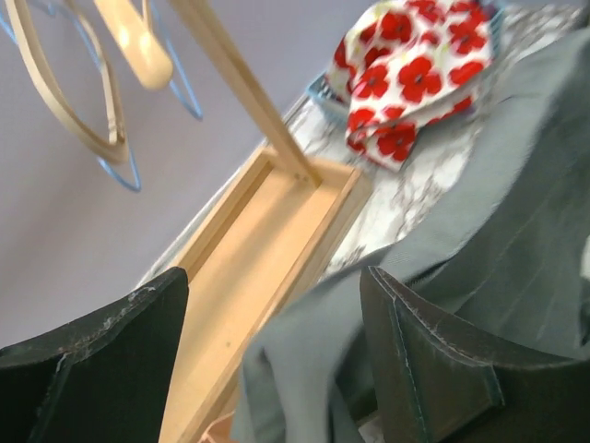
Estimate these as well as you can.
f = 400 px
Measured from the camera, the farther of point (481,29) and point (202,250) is point (202,250).
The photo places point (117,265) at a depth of 0.744 metres.
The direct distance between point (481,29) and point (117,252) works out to 0.706 metres.
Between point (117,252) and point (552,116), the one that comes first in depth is point (552,116).
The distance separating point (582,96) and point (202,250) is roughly 0.621 metres.
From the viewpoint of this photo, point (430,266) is 0.154 metres away.
